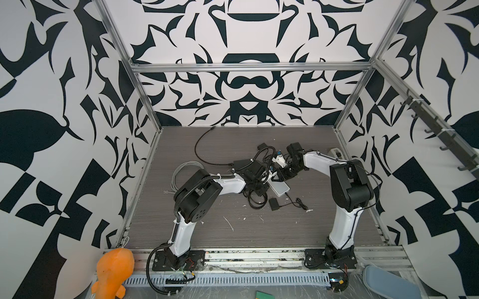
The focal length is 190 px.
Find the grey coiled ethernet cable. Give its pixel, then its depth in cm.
(178, 169), 101.6 cm
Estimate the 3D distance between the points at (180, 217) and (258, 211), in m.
0.437
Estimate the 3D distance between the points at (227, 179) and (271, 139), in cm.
63.9
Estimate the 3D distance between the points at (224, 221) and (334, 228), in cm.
44.9
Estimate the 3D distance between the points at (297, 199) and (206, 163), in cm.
51.1
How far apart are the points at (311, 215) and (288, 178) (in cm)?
20.0
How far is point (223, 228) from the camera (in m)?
0.839
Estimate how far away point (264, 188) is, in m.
0.859
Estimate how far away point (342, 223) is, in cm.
59.5
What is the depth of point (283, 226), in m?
0.841
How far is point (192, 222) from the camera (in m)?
0.527
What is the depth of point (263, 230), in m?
0.836
